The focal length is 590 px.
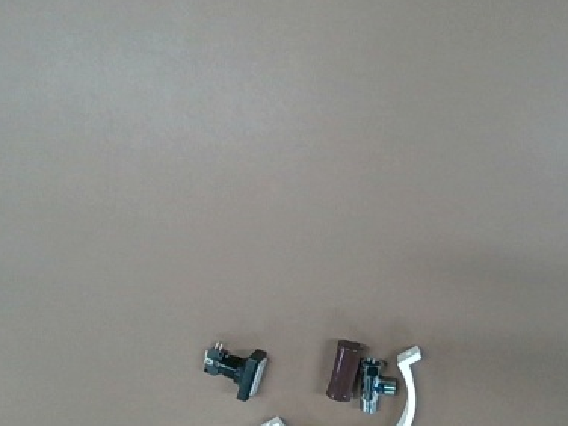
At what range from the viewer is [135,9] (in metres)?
0.62

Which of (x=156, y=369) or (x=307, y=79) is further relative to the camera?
(x=156, y=369)

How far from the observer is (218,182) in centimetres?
63.0

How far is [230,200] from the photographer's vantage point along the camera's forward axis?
24.82 inches

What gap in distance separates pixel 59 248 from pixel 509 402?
1.723 ft

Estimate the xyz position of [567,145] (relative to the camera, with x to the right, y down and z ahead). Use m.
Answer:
(0.290, -0.069, 0.591)

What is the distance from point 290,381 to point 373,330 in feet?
0.36

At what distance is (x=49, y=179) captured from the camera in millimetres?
647

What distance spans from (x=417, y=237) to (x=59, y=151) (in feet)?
1.28

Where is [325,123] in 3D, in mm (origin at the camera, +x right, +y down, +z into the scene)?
(44, -92, 613)

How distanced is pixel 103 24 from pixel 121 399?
1.335ft

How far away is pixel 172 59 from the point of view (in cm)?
62.2

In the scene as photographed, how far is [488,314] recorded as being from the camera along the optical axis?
2.013ft

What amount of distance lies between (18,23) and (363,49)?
1.168 feet

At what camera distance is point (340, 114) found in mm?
611

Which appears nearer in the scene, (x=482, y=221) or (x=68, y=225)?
(x=482, y=221)

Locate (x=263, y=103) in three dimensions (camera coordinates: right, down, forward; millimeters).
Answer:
(-20, -112, 618)

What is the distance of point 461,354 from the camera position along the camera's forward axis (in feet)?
2.04

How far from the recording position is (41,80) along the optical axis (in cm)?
63.8

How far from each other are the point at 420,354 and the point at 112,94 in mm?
429
